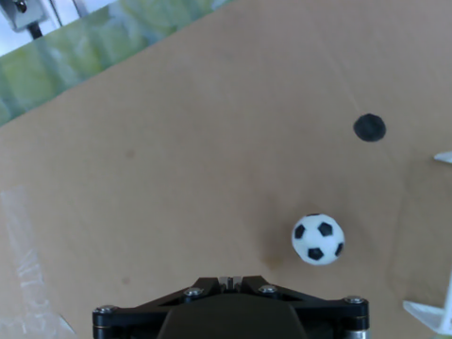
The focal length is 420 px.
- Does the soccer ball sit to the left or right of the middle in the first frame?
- Right
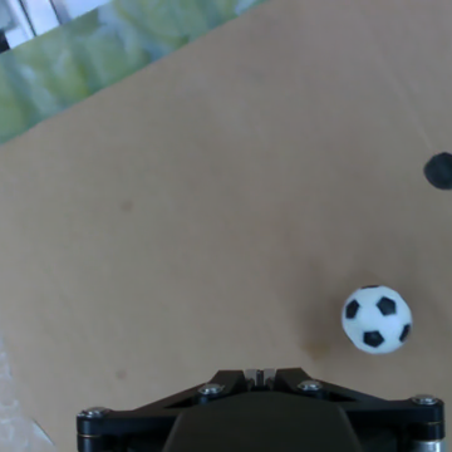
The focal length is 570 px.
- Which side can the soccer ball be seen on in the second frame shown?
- Right
